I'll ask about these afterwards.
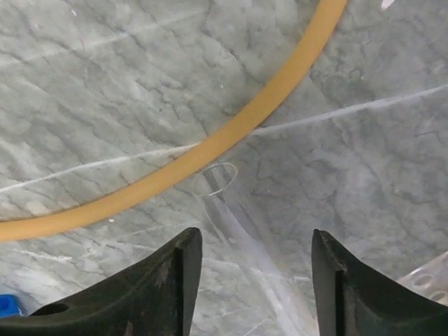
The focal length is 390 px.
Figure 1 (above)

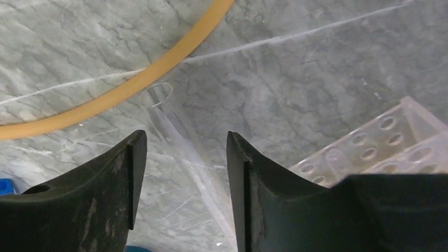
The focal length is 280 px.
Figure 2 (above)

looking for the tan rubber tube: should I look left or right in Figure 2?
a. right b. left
b
